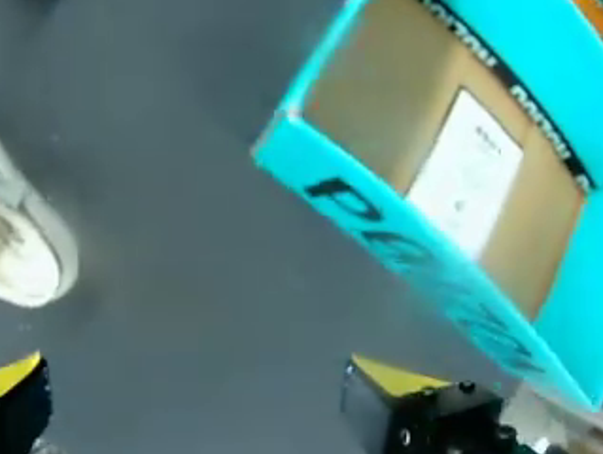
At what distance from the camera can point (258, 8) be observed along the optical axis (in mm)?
356

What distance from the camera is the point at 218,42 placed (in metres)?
0.347

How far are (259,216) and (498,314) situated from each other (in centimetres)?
21.9

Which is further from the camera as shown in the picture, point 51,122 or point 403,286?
point 403,286

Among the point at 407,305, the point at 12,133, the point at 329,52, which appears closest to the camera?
the point at 329,52

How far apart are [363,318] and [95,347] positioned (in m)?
0.257

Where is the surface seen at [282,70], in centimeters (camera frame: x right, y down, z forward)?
(-1.3, -14.7, 36.2)

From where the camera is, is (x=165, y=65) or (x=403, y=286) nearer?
(x=165, y=65)

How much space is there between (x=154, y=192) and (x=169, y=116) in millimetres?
71

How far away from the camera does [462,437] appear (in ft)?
0.230

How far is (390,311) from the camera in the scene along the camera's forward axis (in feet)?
1.277

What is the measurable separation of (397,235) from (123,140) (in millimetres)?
246

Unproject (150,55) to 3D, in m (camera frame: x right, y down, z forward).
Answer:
(-0.135, -0.163, 0.332)

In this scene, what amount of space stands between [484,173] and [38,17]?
503mm

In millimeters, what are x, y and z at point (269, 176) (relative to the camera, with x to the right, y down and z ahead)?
(-28, -45, 359)

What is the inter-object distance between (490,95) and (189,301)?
39.9cm

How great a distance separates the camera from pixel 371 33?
378 mm

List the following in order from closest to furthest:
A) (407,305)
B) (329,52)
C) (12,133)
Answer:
(329,52) → (12,133) → (407,305)

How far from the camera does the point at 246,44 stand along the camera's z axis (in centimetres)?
35.4

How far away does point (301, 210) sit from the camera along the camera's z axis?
366mm

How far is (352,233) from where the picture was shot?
36.0 cm

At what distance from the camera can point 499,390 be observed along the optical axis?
43.1 cm
